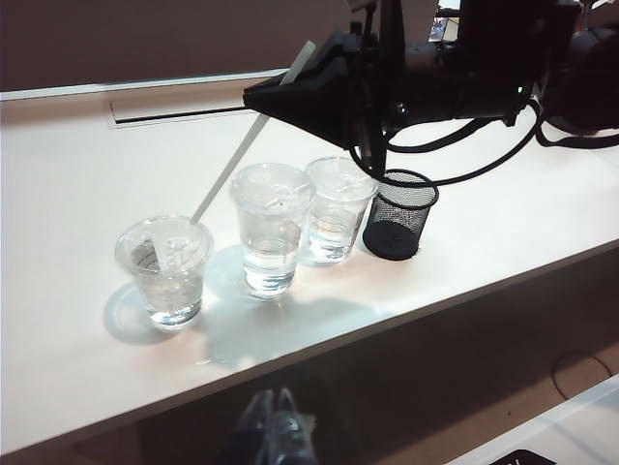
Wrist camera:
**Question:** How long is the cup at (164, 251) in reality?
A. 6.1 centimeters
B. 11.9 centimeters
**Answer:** B

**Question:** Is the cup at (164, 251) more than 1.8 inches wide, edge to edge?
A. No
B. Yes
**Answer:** B

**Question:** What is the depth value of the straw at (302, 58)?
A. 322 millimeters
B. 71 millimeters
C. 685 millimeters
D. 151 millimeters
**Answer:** A

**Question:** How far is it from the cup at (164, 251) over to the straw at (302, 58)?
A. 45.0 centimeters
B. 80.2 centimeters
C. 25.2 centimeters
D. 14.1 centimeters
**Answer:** C

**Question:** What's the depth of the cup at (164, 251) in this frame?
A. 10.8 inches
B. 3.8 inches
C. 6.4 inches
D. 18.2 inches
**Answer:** D

